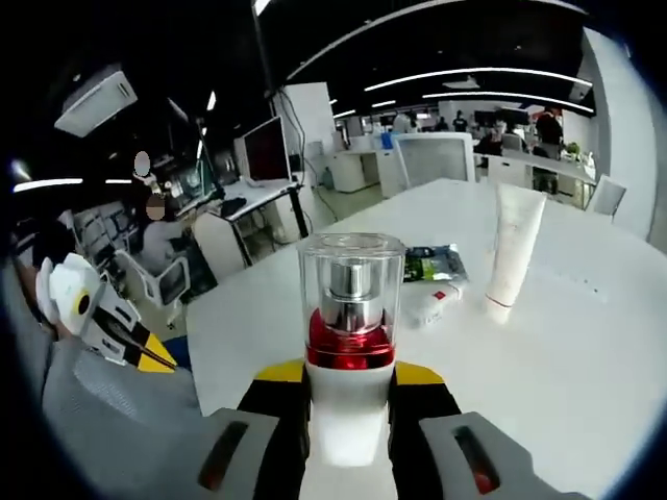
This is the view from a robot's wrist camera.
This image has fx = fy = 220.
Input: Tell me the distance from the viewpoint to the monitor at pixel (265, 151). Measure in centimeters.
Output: around 70.2 cm
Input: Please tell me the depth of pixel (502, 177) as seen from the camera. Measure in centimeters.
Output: around 161.8 cm
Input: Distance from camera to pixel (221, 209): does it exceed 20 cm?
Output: yes
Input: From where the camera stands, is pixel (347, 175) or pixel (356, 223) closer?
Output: pixel (356, 223)
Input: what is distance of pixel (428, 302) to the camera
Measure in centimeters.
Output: around 28.7 cm
